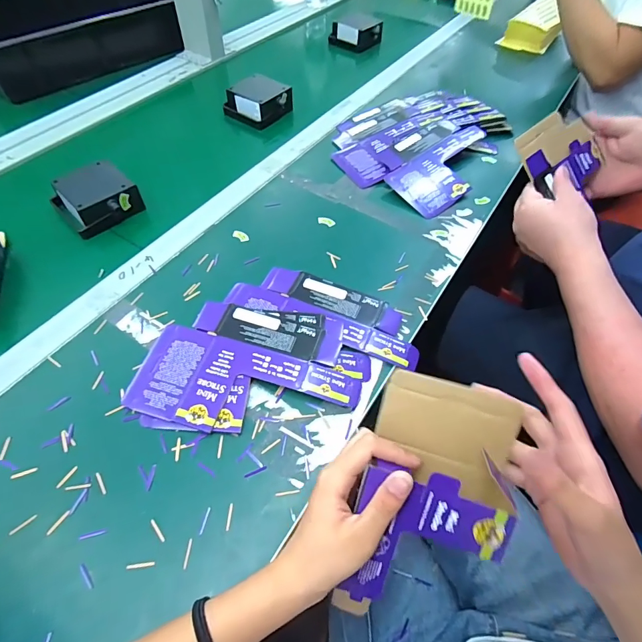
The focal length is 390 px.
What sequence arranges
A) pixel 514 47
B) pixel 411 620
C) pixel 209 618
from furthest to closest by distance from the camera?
pixel 514 47 → pixel 411 620 → pixel 209 618

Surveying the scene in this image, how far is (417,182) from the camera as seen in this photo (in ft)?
1.85

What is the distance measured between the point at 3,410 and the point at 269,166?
1.470 ft

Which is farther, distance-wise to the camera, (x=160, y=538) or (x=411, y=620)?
(x=411, y=620)

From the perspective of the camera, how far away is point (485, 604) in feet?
1.35

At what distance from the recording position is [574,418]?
0.914 ft

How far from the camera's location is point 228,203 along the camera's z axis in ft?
1.79

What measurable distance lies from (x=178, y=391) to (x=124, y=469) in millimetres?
78

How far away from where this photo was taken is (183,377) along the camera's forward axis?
38.1 centimetres

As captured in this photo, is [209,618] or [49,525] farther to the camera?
[49,525]

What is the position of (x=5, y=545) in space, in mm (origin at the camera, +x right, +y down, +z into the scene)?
(-245, 174, 304)

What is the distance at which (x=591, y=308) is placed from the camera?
1.398 feet

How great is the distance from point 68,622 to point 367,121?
0.72 metres

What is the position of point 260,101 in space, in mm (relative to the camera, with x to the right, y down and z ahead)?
(-101, -364, 652)

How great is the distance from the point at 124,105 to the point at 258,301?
1.890 ft

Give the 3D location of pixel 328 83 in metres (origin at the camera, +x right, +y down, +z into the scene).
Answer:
(0.022, -0.677, 1.119)

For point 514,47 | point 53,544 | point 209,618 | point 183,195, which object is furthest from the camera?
point 514,47

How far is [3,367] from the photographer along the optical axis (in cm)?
38.6

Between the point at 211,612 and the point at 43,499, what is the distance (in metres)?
0.18

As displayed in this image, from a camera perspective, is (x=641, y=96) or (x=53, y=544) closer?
(x=53, y=544)

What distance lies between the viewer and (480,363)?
0.53 meters

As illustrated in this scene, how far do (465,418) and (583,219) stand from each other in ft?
1.04

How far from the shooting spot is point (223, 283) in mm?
463
